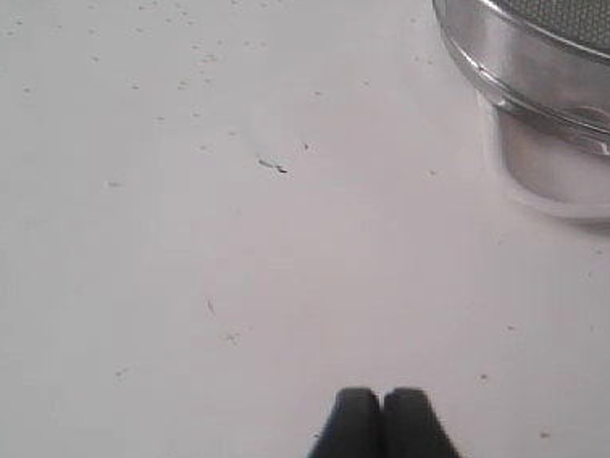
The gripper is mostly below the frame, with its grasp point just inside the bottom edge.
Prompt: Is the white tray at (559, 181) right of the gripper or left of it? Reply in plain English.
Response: Measured against the claw, the white tray lies right.

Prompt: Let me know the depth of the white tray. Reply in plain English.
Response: The white tray appears at a camera distance of 12.0 inches.

